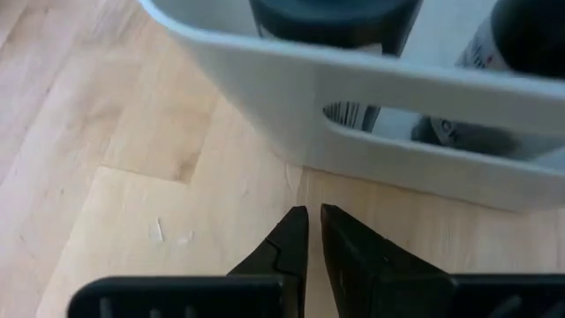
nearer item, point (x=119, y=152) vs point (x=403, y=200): point (x=403, y=200)
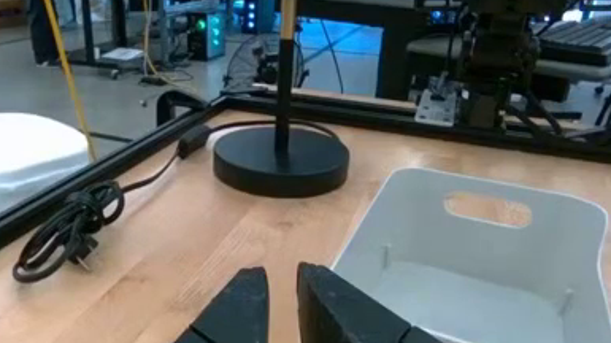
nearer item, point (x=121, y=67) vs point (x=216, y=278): point (x=216, y=278)
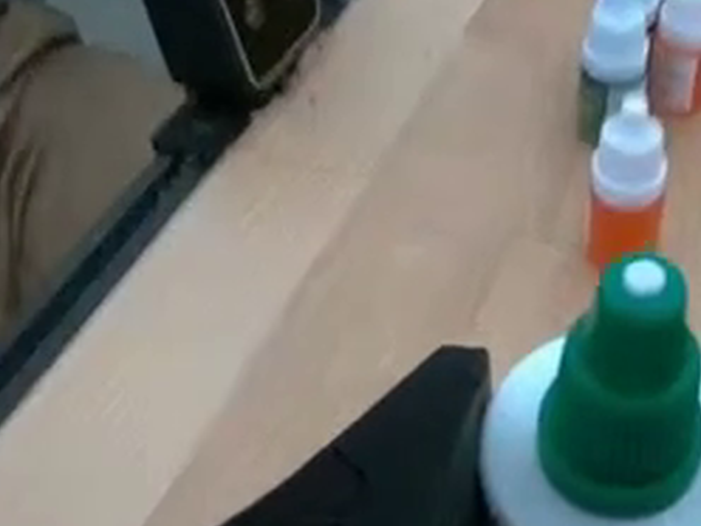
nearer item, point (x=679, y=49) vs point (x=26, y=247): point (x=679, y=49)
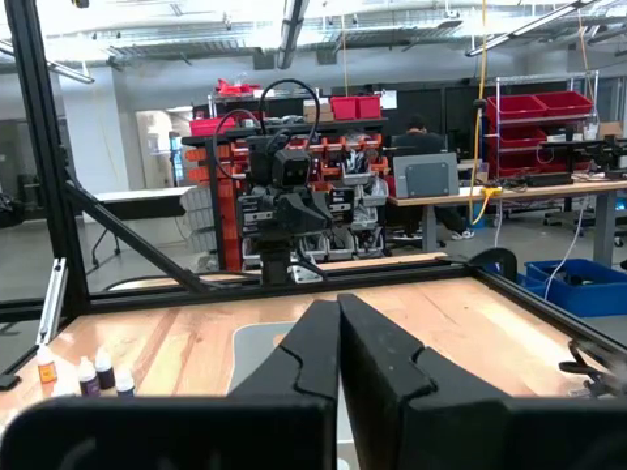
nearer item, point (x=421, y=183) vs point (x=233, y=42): point (x=421, y=183)
